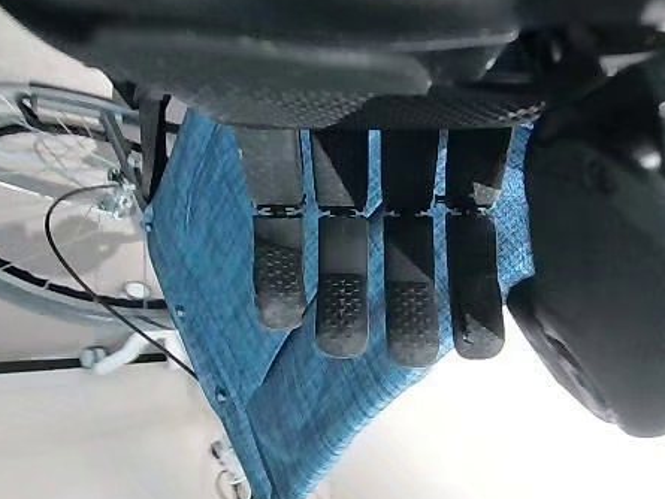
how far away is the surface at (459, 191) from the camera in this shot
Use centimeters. About 13.3 cm from the camera.
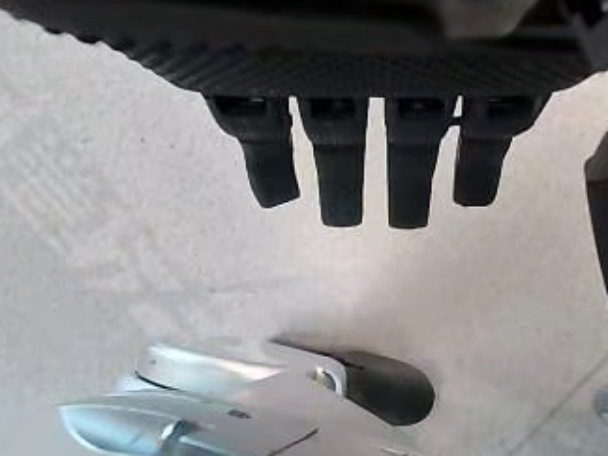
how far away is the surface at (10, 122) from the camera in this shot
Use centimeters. About 67.0 cm from the camera.
